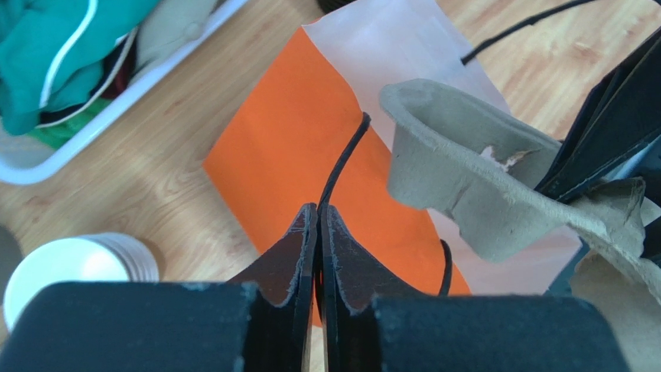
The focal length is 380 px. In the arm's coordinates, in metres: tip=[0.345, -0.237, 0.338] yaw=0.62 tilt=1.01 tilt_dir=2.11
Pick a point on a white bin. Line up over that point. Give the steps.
White bin: pixel (17, 159)
Going straight down, the gripper lands at: (287, 217)
Error right in the picture ≈ -0.253 m
Error up in the picture ≈ 0.050 m
Picture right, in the arm's axes = (cos(yaw), sin(yaw)) = (cos(0.62), sin(0.62)) = (0.814, 0.581)
Picture up, in the arm's axes = (-sin(yaw), cos(yaw)) = (-0.581, 0.814)
Move = error right · picture right + error up · picture up = -0.253 · (0.814, 0.581) + 0.050 · (-0.581, 0.814) = (-0.235, -0.106) m
Goal = tip + move = (0.345, -0.237) + (-0.235, -0.106) = (0.110, -0.343) m
Distance to move = √((-0.235)² + (-0.106)²) = 0.258 m
Lined up to begin with (within 0.02 m)? 0.258 ≥ 0.02, so no
